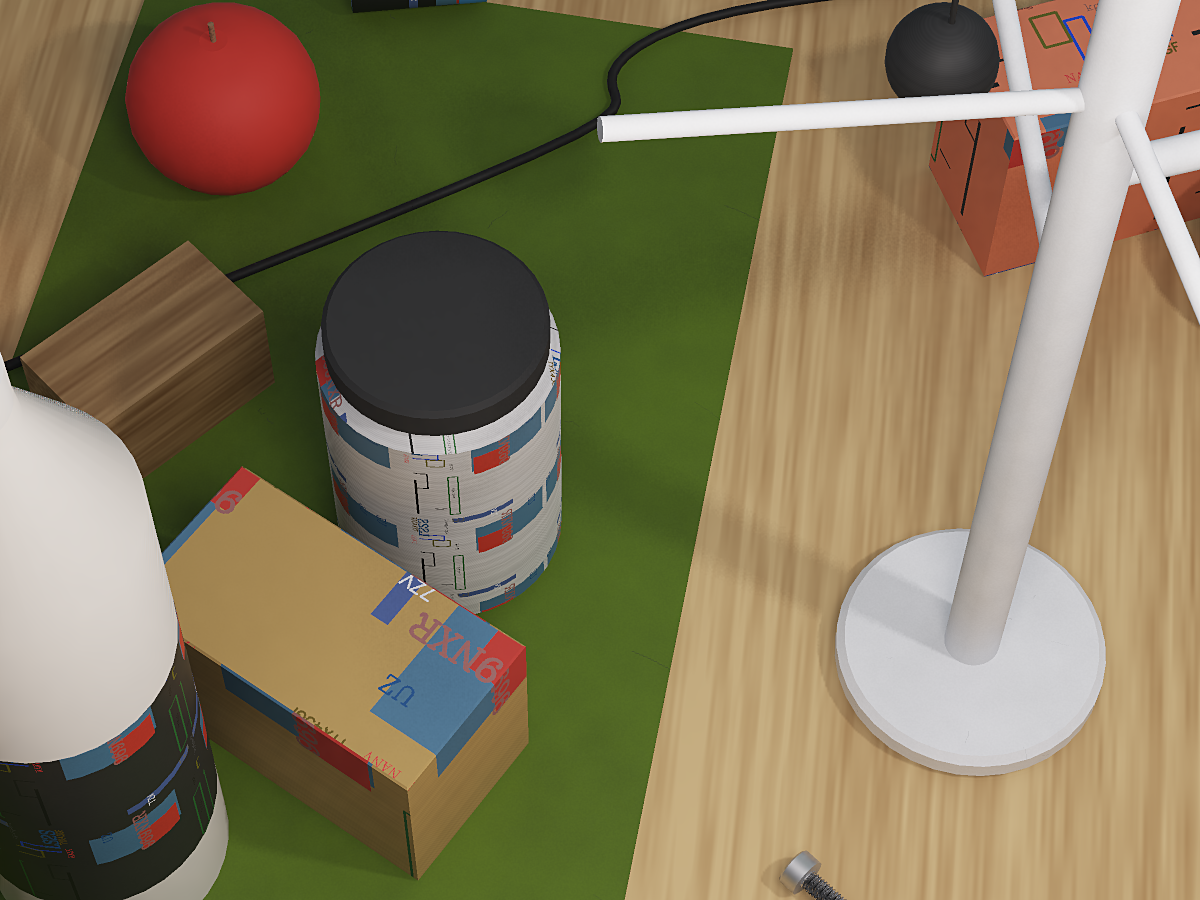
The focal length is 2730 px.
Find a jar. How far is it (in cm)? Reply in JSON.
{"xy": [445, 413], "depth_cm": 94.7}
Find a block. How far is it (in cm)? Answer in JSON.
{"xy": [159, 357], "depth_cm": 107.0}
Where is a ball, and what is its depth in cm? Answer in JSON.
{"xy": [941, 53], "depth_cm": 93.2}
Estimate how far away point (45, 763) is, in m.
0.86
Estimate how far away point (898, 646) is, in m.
1.05
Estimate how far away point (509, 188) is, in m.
1.18
